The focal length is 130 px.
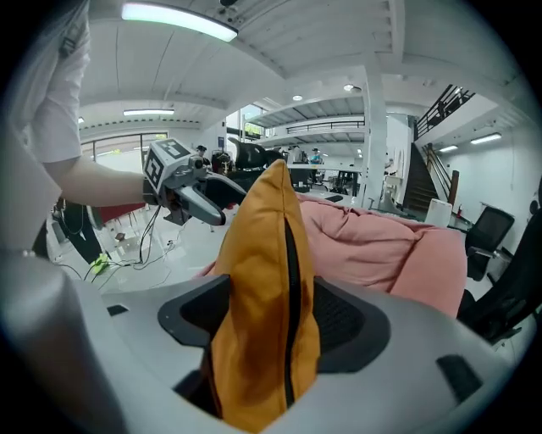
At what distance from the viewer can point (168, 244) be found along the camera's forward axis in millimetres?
1505

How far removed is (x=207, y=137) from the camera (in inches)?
164.94

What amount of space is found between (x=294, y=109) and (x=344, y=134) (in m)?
0.816

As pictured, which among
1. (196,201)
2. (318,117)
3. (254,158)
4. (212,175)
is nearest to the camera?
(196,201)

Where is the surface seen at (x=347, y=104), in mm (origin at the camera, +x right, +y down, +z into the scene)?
(972, -1413, 1191)

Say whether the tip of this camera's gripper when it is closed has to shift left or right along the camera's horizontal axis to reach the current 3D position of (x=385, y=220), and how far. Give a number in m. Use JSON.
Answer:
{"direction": "right", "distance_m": 0.316}

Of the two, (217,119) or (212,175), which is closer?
(212,175)

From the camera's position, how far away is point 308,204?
451 mm

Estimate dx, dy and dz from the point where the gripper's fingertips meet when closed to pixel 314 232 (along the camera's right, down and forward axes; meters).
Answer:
(0.136, 0.001, 0.266)

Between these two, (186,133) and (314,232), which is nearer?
(314,232)

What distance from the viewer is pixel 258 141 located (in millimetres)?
1958

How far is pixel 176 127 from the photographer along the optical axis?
3.295 m

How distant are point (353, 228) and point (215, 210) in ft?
1.105

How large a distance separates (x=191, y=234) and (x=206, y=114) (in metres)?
3.899

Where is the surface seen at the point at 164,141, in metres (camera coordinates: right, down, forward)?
(-0.204, -0.140, 0.181)

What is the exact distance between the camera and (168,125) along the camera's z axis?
3.098 metres

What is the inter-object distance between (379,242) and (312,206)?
23.5cm

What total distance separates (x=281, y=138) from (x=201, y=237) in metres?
1.915

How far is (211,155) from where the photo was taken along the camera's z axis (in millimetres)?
4512

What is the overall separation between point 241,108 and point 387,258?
12.905ft

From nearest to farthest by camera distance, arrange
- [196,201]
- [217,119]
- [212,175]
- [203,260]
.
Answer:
[196,201]
[212,175]
[203,260]
[217,119]

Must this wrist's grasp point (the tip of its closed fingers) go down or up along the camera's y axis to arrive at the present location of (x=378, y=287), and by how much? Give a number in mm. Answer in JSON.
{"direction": "down", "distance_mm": 125}

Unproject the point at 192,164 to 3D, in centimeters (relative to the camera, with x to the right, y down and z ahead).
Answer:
(-15.4, -9.9, 21.6)

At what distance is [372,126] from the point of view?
4.145 feet

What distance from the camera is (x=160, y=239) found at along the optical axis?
1.602 metres

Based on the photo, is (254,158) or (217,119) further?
(217,119)

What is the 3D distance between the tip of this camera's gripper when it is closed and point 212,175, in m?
0.229
